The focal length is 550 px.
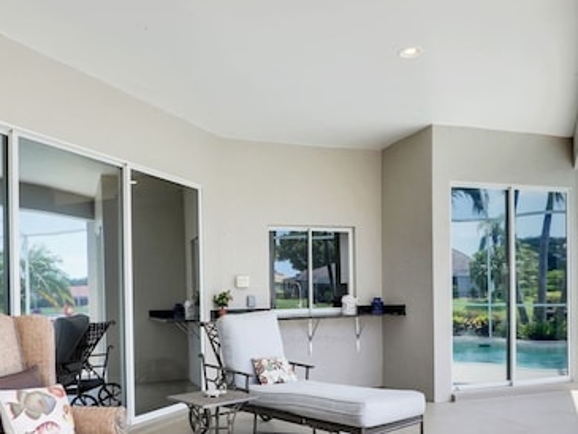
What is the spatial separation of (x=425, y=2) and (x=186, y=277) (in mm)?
3502

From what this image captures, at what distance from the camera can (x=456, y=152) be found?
609 centimetres

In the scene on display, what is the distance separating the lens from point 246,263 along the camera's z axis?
620 centimetres

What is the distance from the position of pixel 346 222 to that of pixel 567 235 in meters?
2.64

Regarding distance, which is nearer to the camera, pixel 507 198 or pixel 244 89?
pixel 244 89

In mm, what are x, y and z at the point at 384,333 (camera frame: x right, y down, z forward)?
(1164, 1435, 6625)

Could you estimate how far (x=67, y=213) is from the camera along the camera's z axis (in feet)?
14.2

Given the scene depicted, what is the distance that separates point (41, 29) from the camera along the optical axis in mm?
3692

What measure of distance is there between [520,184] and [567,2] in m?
3.16

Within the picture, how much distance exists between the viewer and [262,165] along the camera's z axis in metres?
6.44

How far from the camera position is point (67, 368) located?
4306mm

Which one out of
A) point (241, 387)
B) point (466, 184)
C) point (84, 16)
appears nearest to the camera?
point (84, 16)

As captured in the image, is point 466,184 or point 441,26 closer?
point 441,26

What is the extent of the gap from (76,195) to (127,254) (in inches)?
29.4

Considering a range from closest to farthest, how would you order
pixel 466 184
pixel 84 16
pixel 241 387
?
pixel 84 16, pixel 241 387, pixel 466 184

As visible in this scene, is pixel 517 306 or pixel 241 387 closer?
pixel 241 387

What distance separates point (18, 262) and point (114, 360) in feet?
4.44

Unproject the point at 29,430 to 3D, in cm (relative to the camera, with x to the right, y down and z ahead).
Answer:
(-126, 104, 258)

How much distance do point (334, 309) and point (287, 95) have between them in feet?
8.86

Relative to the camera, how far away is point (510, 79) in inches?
188

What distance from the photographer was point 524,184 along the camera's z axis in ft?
20.9

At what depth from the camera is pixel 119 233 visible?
4.89 meters

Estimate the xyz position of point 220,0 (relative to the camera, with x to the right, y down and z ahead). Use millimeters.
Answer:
(-410, -1288, 3398)
